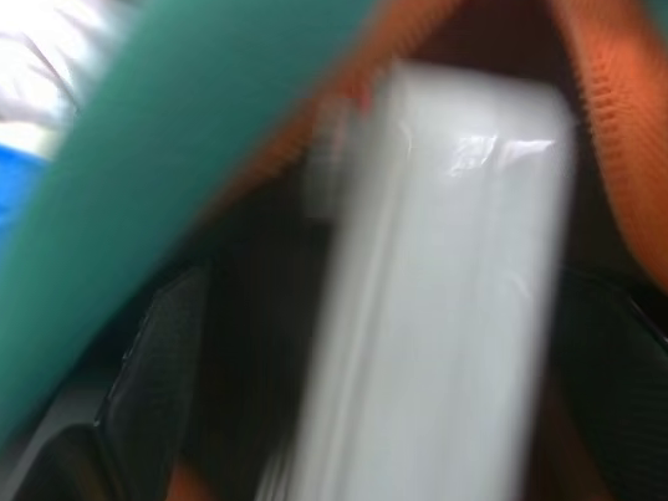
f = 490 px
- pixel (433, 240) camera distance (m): 0.066
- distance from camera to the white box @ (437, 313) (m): 0.066
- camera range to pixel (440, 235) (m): 0.066
